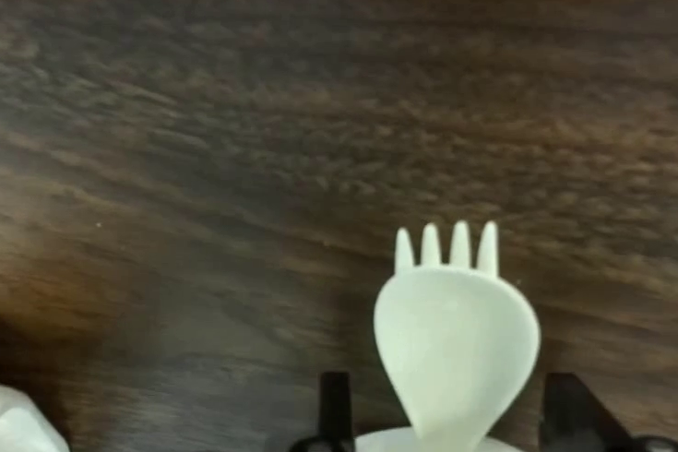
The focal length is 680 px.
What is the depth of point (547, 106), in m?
0.139
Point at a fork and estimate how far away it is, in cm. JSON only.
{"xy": [457, 331], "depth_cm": 15.9}
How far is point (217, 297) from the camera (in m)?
0.173
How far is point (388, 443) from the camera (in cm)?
18.2
